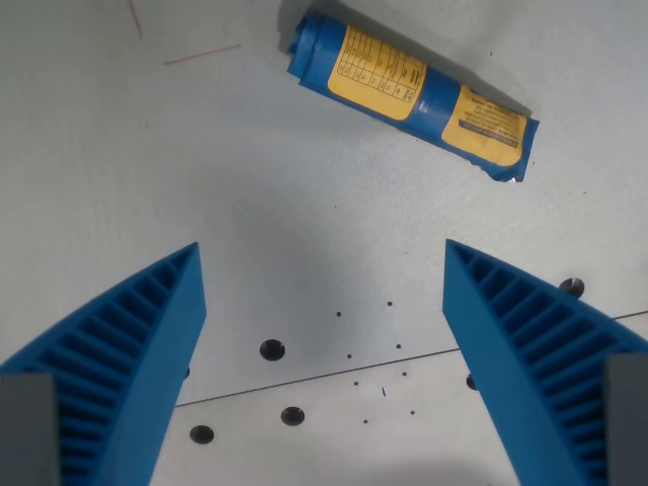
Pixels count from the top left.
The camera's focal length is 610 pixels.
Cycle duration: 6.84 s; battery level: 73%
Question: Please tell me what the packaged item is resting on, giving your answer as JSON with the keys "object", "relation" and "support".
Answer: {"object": "packaged item", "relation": "on", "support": "grey surface"}

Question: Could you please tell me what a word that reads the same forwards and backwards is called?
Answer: A palindrome

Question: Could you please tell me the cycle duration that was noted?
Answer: The cycle duration was 6.84 s.

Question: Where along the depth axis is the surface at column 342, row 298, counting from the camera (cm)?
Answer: 41.7

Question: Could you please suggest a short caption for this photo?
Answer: Wrapped package before a robot gripper

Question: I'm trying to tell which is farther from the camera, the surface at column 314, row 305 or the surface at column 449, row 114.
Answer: surface at column 314, row 305

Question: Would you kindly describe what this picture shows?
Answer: A blue and yellow package lies on a scuffed pale grey surface with several dark holes, while two blue ribbed gripper fingers reach in from the left and right.

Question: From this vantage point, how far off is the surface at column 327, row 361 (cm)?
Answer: 43.9

